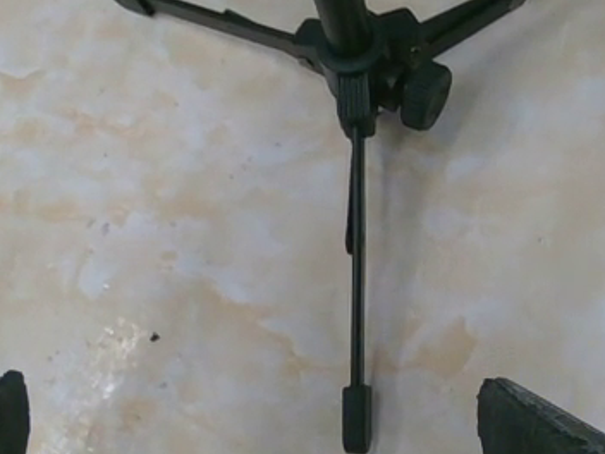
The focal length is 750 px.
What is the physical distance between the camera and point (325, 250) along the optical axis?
0.266 metres

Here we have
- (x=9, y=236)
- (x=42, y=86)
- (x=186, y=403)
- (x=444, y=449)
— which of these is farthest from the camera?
(x=42, y=86)

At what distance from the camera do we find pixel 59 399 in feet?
0.882

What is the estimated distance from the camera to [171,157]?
29.3 centimetres

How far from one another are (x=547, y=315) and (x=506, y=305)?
0.043ft

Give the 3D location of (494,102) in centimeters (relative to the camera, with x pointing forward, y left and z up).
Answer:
(27.0, -6.7, 4.3)

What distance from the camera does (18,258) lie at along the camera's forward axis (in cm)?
29.3

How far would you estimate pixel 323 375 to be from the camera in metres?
0.250

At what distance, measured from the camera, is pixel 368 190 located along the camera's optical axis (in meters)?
0.270

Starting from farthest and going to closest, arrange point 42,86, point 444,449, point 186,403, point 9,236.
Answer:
point 42,86 > point 9,236 > point 186,403 > point 444,449

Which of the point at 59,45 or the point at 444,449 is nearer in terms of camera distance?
the point at 444,449

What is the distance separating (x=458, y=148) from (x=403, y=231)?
3.5cm

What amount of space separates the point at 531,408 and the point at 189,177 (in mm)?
191

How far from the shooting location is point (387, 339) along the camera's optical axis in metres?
0.250

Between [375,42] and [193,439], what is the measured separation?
145mm

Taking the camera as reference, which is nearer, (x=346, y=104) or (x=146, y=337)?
(x=346, y=104)

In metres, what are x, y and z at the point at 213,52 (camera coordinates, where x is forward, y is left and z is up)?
(0.304, 0.036, 0.069)

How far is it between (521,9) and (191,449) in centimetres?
19.7

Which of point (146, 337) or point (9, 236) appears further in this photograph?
point (9, 236)

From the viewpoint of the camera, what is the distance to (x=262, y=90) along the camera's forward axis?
29.3 centimetres

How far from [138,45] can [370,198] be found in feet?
0.401

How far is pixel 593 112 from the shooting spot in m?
0.261

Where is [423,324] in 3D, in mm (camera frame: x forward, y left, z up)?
(249, -40, -33)
